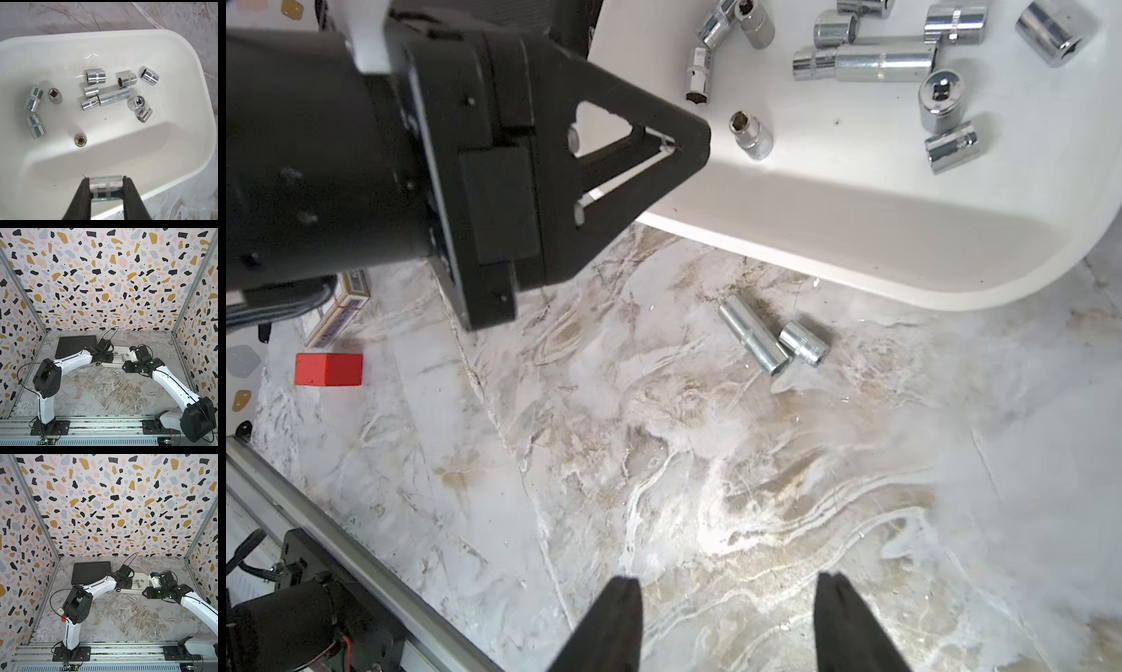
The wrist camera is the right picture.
the small red block @ (329, 369) z-depth: 46.9 cm
the spot at pixel (853, 142) z-depth: 23.8 cm
the spot at pixel (863, 208) z-depth: 23.3 cm
the spot at pixel (636, 154) z-depth: 17.9 cm
the spot at pixel (789, 43) z-depth: 26.1 cm
